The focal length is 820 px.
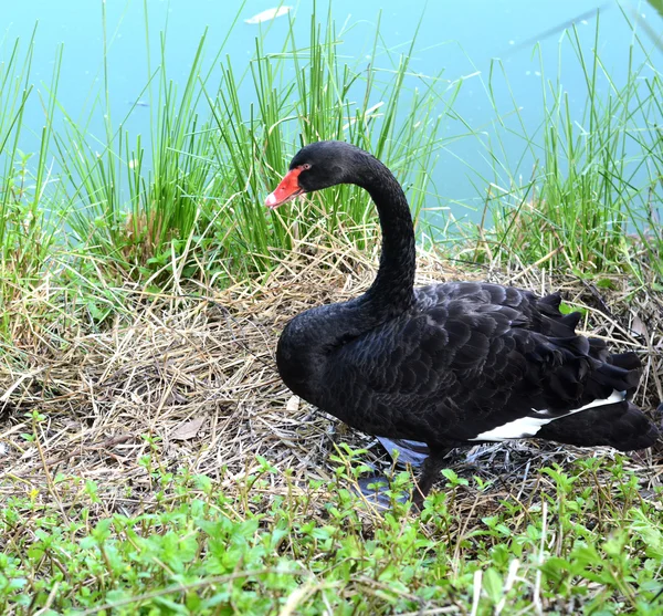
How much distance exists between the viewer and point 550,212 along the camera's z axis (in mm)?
3246

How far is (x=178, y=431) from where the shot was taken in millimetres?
2506

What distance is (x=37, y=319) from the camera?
2857 millimetres

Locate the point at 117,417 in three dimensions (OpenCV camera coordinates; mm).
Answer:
(-664, 340, 2543)

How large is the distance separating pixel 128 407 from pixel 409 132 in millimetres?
1652

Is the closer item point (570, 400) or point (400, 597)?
point (400, 597)

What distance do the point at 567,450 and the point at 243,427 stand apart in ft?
3.19

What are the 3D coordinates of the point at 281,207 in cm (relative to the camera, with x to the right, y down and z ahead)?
(-19, -38, 308)

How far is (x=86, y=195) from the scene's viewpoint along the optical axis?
3340 mm

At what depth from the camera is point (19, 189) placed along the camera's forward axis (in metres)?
2.96

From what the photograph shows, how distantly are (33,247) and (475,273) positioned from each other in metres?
1.63

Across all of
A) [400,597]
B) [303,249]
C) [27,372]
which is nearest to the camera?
[400,597]

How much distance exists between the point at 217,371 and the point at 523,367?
41.5 inches

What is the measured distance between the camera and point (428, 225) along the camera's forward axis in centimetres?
350

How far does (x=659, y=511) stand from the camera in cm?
196

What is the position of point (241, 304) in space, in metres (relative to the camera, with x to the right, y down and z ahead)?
(-0.33, -0.01, 2.96)

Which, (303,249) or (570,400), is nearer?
(570,400)

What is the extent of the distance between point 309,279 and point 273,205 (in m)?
0.85

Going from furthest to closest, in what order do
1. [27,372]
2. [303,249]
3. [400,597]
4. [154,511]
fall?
1. [303,249]
2. [27,372]
3. [154,511]
4. [400,597]

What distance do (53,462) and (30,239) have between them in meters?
0.90

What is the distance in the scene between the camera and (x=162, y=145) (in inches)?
121

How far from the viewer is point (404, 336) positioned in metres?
2.22

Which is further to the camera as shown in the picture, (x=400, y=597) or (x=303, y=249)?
(x=303, y=249)
